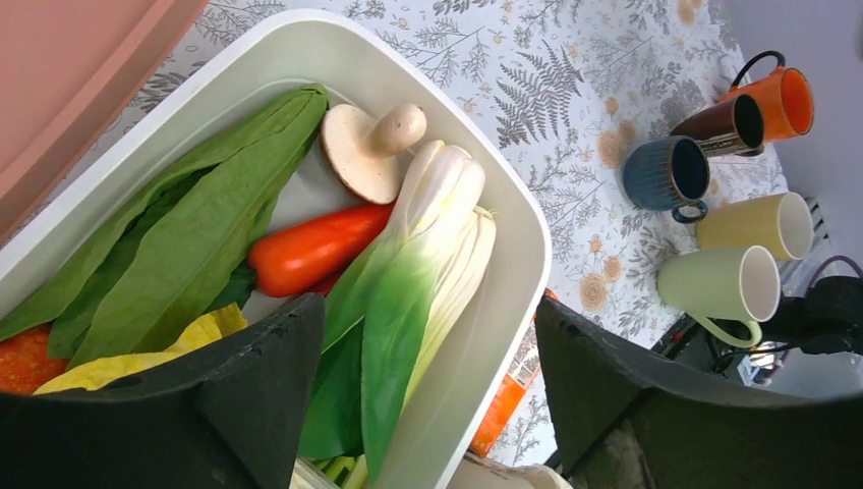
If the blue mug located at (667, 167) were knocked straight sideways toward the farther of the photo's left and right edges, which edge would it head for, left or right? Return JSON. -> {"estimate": "left"}
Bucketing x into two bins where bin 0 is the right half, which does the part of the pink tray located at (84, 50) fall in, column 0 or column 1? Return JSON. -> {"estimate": "column 1"}
